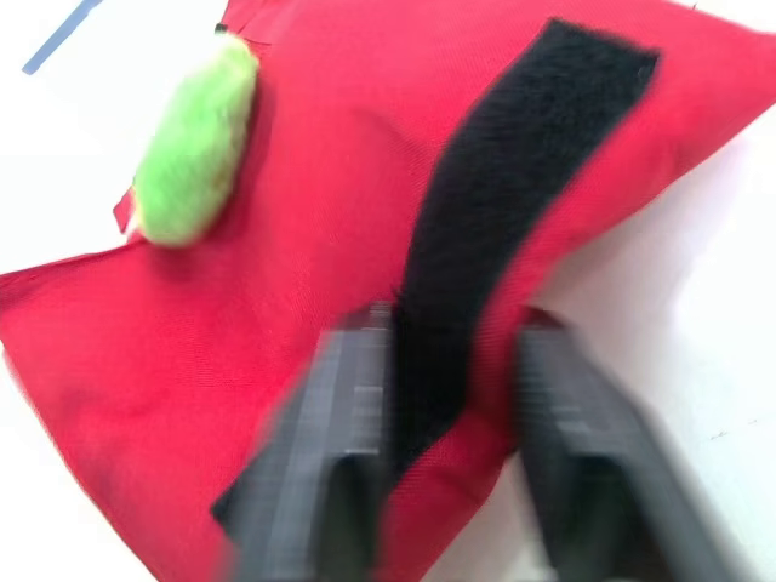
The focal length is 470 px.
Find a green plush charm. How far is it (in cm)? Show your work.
Pixel: (184, 176)
Endpoints: (160, 123), (239, 160)
Size in pixels = sqrt((239 - 160)**2 + (160 - 123)**2) = 87 px
Physical size ~ 2.5 cm
Distance from the camera = focal length * physical size / size in pixels = 470 * 2.5 / 87 = 13.5 cm
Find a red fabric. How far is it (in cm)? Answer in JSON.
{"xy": [147, 372], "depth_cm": 13.0}
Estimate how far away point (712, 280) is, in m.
0.096
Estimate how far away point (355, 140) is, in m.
0.106
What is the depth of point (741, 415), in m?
0.088
